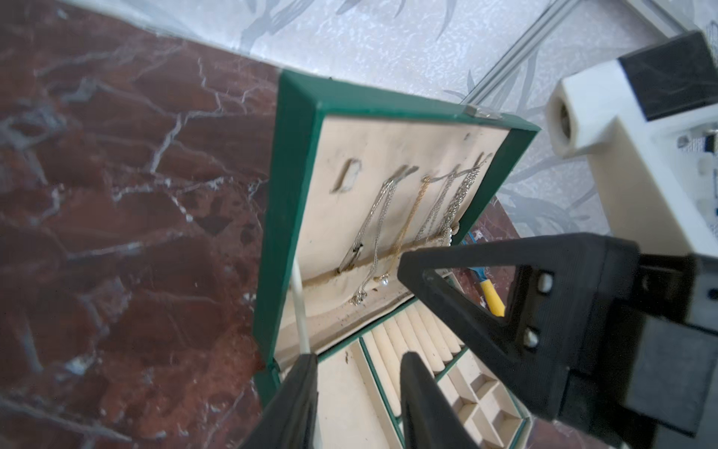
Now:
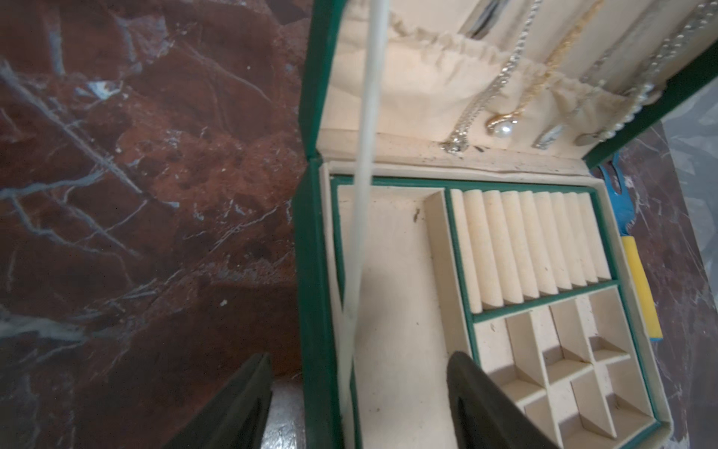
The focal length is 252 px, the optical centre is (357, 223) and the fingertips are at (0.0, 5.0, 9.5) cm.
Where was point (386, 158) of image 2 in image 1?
[318, 336]
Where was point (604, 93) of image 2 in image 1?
[430, 241]
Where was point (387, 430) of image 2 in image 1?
out of view
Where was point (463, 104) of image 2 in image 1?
[355, 286]
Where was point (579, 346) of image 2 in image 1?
[468, 393]
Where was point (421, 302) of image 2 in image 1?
[364, 424]
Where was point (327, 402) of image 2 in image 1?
out of view
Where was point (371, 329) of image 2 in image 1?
out of view
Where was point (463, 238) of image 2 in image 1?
[377, 365]
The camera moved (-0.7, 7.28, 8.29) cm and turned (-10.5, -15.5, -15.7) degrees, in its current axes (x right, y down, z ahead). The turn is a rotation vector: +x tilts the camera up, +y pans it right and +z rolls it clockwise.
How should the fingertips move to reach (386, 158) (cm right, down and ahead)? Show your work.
Same point in image 1: (318, 336)
Lens distortion: small, but non-square pixels can throw off triangulation
Depth by eye ≈ 13.1 cm
Right of the camera ≈ 1.5 cm
Down from the camera ≈ -3.2 cm
From the fingertips = (right, down, depth) − fingertips = (1.5, -3.2, 13.1) − (0.0, 5.0, 9.5) = (1.5, -8.2, 3.6) cm
If I closed now, would that point be between the fingertips? no
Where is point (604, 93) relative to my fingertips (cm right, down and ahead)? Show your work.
Same point in image 1: (430, 241)
Lens distortion: small, but non-square pixels can throw off triangulation
Depth by eye ≈ 14.1 cm
Right of the camera ≈ 13.9 cm
Down from the camera ≈ -6.8 cm
From the fingertips = (right, down, depth) − fingertips = (13.9, -6.8, 14.1) − (0.0, 5.0, 9.5) = (13.9, -11.8, 4.6) cm
If I closed now, would that point be between the fingertips? no
